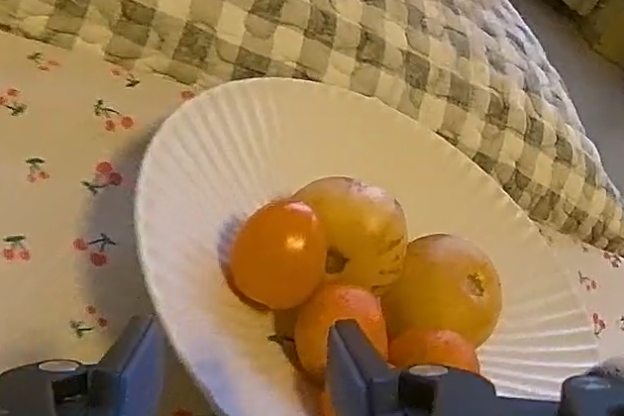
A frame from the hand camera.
What's the actual width across the yellow-orange tomato at <275, 264>? I need it in millimeters. Digits only.
32

What distance is the white ribbed round plate from the camera at? I need it in millimeters. Digits only.
297

